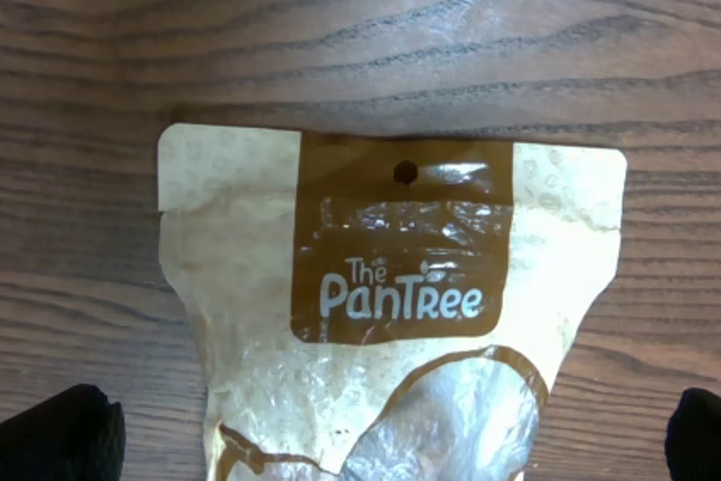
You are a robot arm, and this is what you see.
(1) you're the gripper. is the packet at (387, 266) less than 20 cm from your fingertips? Write 1 for yes and 0 for no.
Solution: 1
